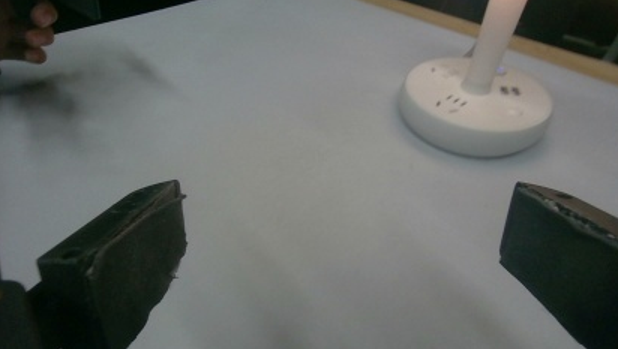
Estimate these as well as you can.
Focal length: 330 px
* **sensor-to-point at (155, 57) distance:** 15 inches
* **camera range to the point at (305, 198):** 9 inches
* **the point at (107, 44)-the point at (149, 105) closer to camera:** The point at (149, 105)
